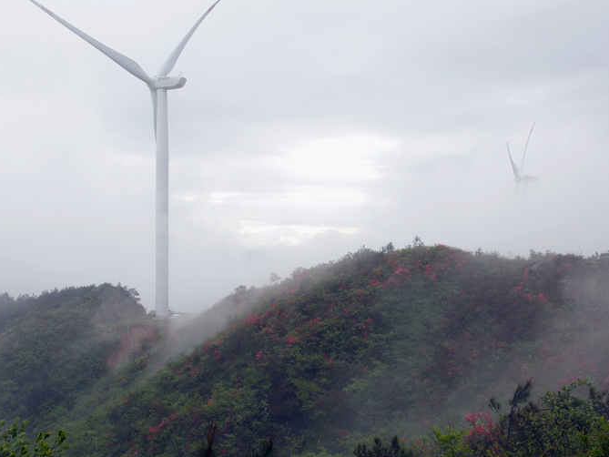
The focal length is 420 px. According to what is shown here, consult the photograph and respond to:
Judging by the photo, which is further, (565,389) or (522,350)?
(522,350)

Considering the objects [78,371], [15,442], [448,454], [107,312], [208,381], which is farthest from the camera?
[107,312]

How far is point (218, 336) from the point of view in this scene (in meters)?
23.0

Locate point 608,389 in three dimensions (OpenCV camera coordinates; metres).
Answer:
(9.79, 5.19, 13.29)

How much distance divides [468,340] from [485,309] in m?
2.07

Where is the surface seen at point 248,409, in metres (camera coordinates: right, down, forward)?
(-2.33, 7.64, 17.65)

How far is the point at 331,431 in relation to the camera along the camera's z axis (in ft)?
53.0

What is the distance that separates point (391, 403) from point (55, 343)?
24.7 meters

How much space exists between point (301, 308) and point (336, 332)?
3100 millimetres

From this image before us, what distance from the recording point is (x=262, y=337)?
70.2ft

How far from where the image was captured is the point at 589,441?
5996 mm

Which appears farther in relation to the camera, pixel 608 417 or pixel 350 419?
pixel 350 419

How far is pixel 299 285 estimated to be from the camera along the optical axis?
2618 centimetres

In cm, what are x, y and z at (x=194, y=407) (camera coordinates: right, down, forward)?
(-472, 771, 1803)

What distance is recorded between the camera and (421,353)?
18840 mm

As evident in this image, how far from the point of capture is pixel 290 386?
18.4m

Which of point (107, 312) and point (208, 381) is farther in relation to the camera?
point (107, 312)

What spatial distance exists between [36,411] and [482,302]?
26922 mm

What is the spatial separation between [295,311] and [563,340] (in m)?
12.4

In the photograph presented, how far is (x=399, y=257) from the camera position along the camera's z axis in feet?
82.8

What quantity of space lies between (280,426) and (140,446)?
5.82 m

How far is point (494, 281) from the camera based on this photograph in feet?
70.7

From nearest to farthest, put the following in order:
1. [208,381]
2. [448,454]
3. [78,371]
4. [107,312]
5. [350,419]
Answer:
[448,454], [350,419], [208,381], [78,371], [107,312]
